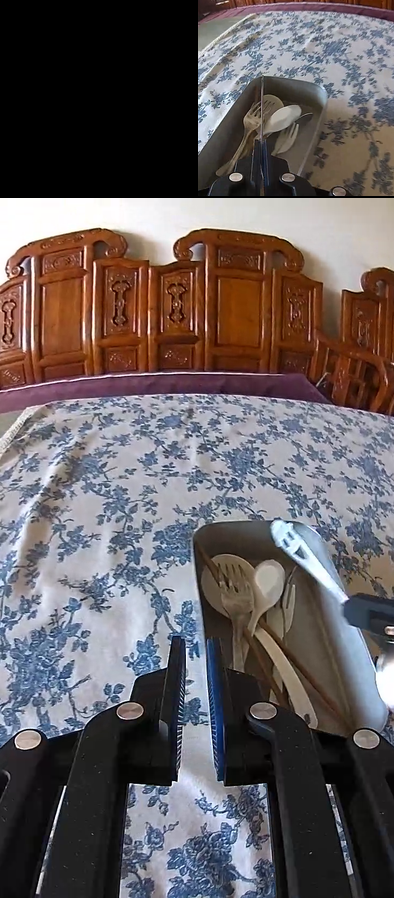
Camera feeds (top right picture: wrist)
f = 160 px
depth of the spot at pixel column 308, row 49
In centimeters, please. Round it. 40 centimeters.
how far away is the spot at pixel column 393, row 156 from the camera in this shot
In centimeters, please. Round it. 20 centimeters.
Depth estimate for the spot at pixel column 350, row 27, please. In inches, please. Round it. 19 inches.
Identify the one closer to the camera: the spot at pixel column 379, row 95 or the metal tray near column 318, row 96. The metal tray near column 318, row 96.
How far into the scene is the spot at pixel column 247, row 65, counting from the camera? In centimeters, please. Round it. 38 centimeters.
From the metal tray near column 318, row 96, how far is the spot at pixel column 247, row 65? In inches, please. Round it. 9 inches.
